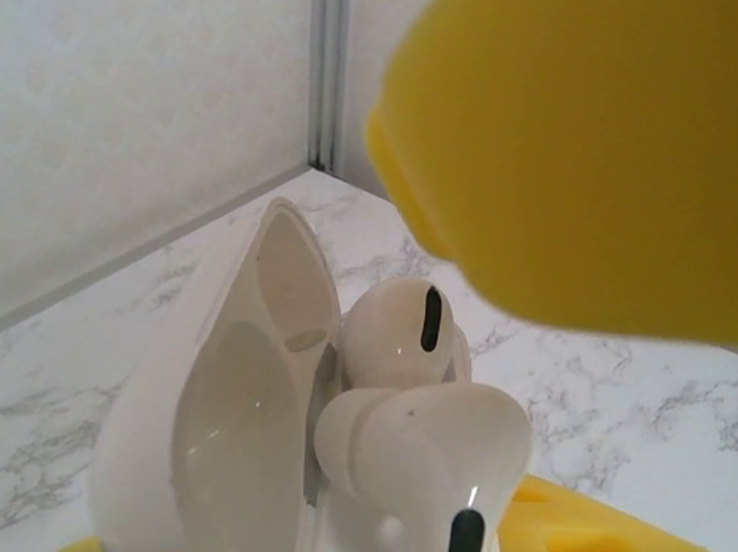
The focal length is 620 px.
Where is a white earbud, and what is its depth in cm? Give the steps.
Location: (399, 327)
Opposite edges: (342, 333), (453, 333)
Size in the image = 453 - 342 = 111 px
Physical size ≈ 1.5 cm
Distance = focal length * physical size / size in the image = 620 * 1.5 / 111 = 8.4 cm
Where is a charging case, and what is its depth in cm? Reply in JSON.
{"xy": [216, 509], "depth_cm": 4.9}
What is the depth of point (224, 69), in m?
0.678
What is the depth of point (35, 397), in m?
0.489
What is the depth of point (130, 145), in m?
0.619
